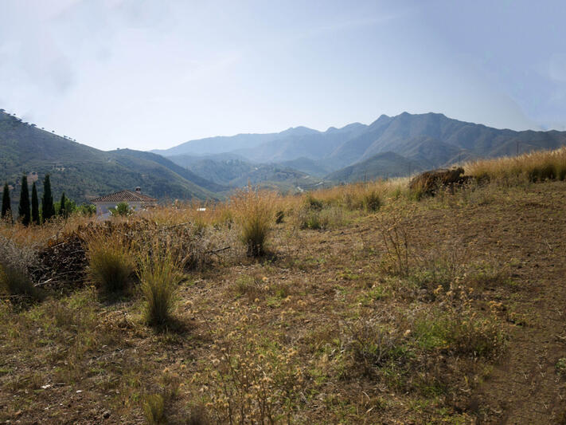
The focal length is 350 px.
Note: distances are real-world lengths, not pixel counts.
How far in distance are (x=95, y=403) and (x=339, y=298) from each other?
2389 millimetres

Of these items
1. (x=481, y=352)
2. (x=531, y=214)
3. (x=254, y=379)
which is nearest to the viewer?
(x=254, y=379)

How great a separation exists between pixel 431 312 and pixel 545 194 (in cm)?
560

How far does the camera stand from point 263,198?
667 centimetres

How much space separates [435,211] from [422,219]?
0.81 meters

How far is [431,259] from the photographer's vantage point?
13.5ft

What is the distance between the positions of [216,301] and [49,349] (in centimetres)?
163

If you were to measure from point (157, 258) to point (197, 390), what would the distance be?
68.0 inches

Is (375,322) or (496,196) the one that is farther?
(496,196)

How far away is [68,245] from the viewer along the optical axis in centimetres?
561

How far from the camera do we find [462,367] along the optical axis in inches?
94.0

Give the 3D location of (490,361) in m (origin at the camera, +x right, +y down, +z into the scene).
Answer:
(1.43, 1.03, 2.38)

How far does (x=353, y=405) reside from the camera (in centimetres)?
213

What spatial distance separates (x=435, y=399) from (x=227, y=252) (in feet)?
14.3

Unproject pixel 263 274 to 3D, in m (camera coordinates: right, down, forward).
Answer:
(-0.28, 0.88, 4.91)

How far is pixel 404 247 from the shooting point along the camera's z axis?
16.0 feet

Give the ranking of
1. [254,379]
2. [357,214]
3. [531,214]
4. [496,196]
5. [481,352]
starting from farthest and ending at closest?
[357,214], [496,196], [531,214], [481,352], [254,379]

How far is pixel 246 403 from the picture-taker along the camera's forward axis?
6.81 feet

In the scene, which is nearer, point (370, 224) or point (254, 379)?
point (254, 379)

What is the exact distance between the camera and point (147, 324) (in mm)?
3558

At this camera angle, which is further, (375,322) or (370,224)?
(370,224)

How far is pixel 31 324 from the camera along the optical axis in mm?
3588

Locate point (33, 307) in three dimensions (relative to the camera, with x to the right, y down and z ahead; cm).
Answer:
(-295, 112, 413)
